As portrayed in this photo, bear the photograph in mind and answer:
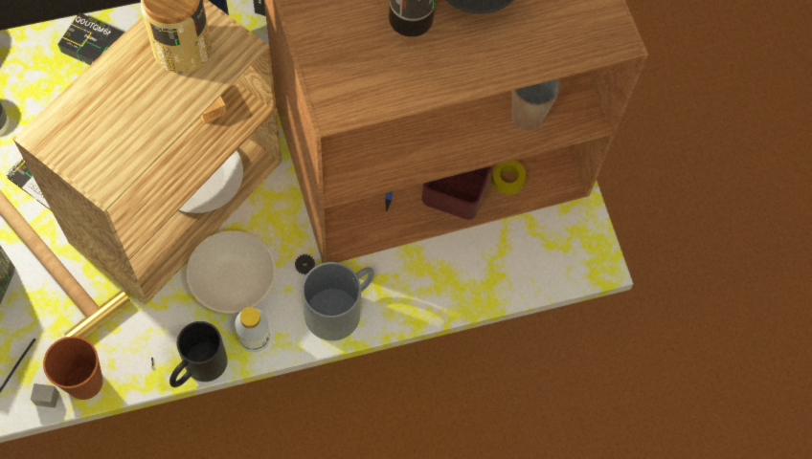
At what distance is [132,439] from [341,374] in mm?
481

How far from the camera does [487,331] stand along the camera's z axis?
9.649ft

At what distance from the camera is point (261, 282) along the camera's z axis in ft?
6.683

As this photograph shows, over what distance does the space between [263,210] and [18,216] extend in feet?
1.285

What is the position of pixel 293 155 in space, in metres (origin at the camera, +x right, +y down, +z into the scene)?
(-0.183, -0.121, 2.079)

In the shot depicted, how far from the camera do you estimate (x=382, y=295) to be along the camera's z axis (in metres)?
2.049

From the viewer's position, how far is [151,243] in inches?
81.22

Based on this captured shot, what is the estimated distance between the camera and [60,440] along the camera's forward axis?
2.804 m

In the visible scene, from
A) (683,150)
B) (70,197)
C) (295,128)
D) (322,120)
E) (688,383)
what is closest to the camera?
(322,120)

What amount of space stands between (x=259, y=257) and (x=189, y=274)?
117mm

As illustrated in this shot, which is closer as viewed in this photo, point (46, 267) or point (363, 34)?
point (363, 34)

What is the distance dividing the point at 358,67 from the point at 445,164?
0.264m

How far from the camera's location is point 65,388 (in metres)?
1.865

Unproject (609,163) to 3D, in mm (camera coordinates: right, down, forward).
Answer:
(498, -163, 3122)

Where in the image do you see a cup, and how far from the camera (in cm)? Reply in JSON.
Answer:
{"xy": [74, 367], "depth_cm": 197.3}

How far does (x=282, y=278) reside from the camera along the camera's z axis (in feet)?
6.739

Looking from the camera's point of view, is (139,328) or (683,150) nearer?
(139,328)

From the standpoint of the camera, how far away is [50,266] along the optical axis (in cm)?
202.1

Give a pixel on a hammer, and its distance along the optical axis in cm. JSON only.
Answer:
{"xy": [64, 276], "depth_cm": 201.4}
